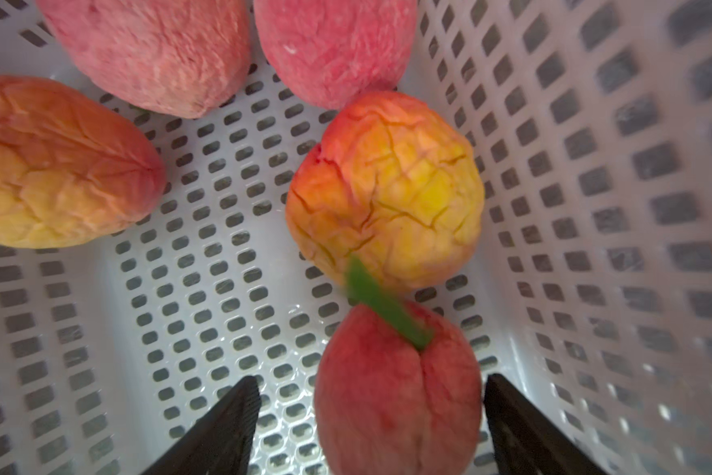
### left/right distance from the fingertips to the peach
No need to be exact. Tell me briefly.
For the peach: 8 millimetres right.

### What distance is the white basket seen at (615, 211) from the robot's fingertips? No need to be exact. Tell me briefly.
About 89 millimetres from the white basket.

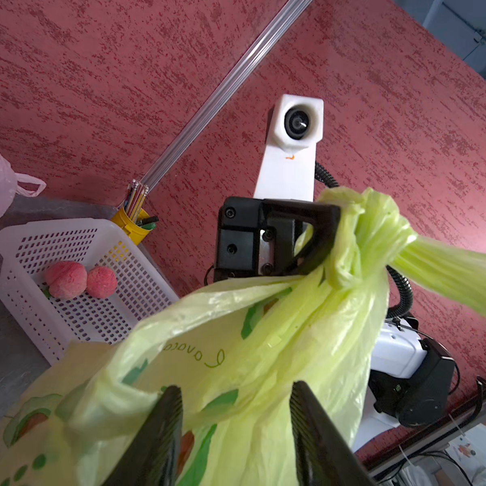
### left/right distance from the fingertips to the knot seen at (368, 235)
No need to be exact. Tell me briefly.
For the knot seen at (368, 235): 55 millimetres right.

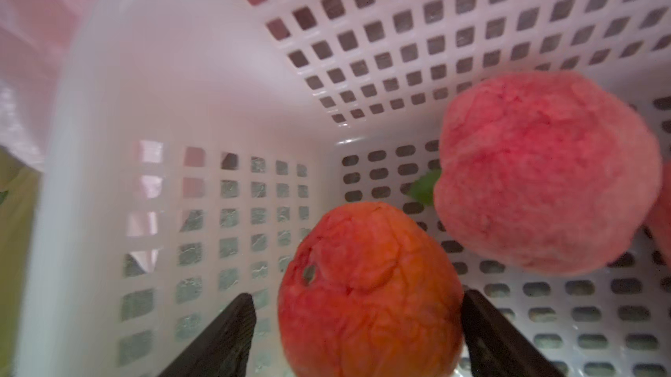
### left/right distance from the fingertips to the orange peach seen at (369, 299)
No need to be exact. Tell me briefly.
For the orange peach seen at (369, 299): 4 millimetres right.

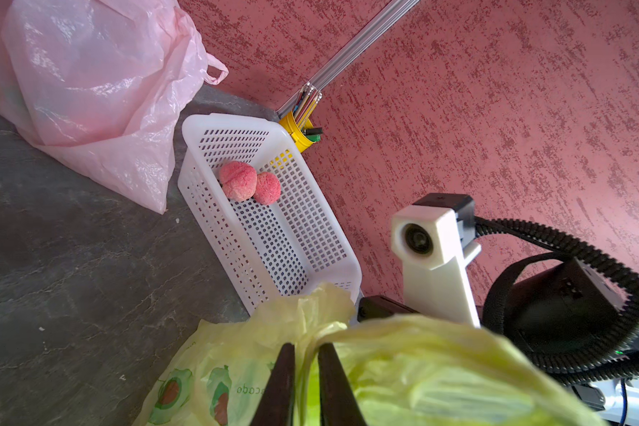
### left/right distance from the fingertips to the white basket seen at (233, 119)
No need to be exact. Tell me briefly.
For the white basket: 114 millimetres left.

